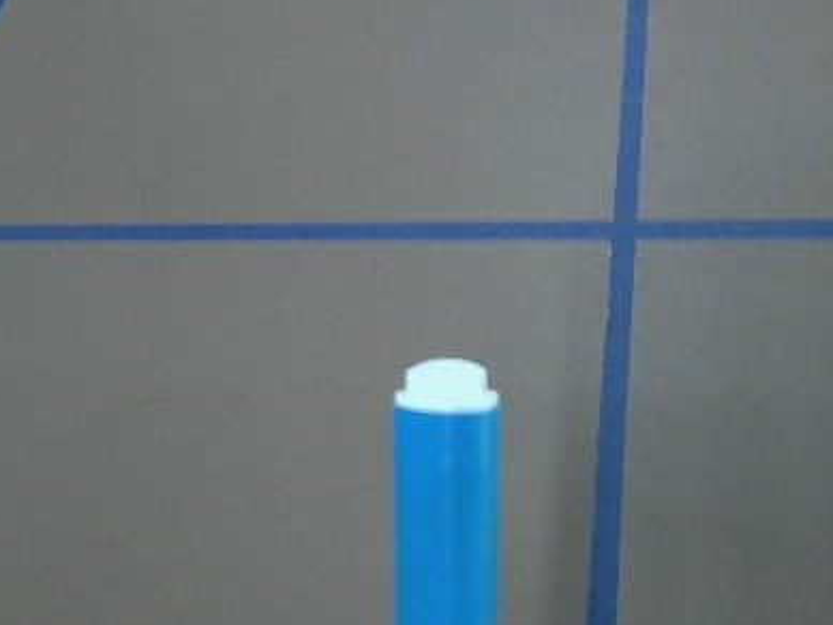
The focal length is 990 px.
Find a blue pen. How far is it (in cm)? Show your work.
Pixel: (448, 420)
Edge pixels: (397, 590), (495, 590)
Size in the image = 495 - 397 = 98 px
Actual size ≈ 1.4 cm
Depth = focal length × actual size / size in the image = 990 × 1.4 / 98 = 14.1 cm
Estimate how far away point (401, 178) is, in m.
0.478
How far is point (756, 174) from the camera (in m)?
0.431
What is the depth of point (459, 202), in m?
0.461
